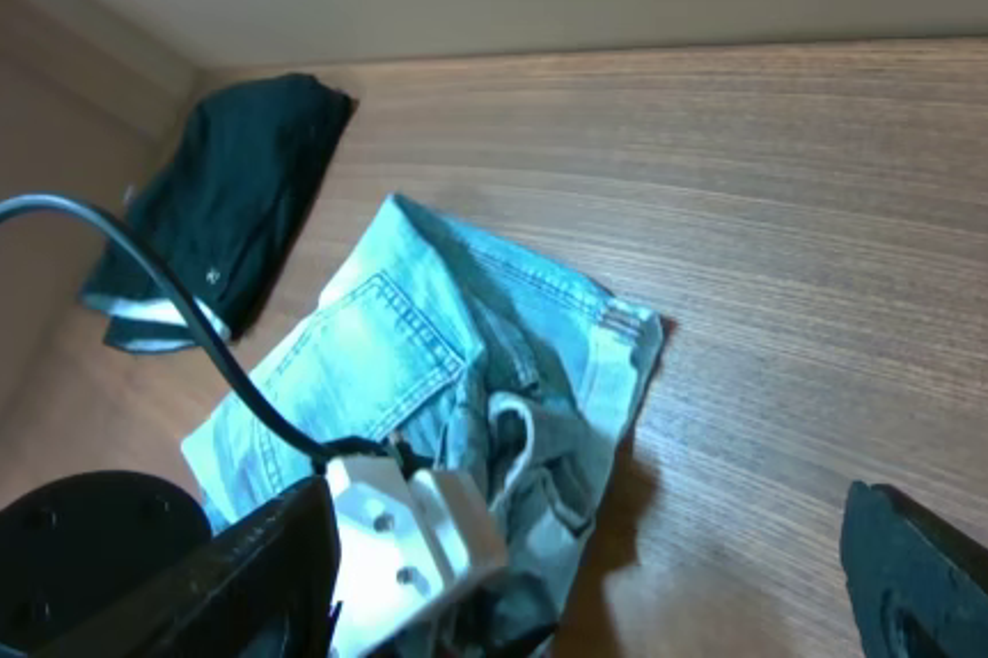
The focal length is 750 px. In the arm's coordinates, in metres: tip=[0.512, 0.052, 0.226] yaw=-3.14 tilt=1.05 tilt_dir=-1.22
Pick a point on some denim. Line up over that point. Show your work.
Denim: at (464, 347)
Spot straight below the gripper: (936, 616)
Offset right in the picture ≈ -0.209 m
Offset up in the picture ≈ 0.132 m
Picture right, in the arm's axes = (cos(yaw), sin(yaw)) = (cos(-3.14), sin(-3.14)) = (-1.000, -0.002)
Picture up, in the arm's axes = (-sin(yaw), cos(yaw)) = (0.002, -1.000)
Move = offset right · picture right + offset up · picture up = -0.209 · (-1.000, -0.002) + 0.132 · (0.002, -1.000) = (0.209, -0.132) m
Target = tip + move = (0.512, 0.052) + (0.209, -0.132) = (0.721, -0.080) m
Distance to move = √(0.209² + (-0.132)²) = 0.247 m
Already lined up (within 0.02 m)? 0.247 ≥ 0.02, so no
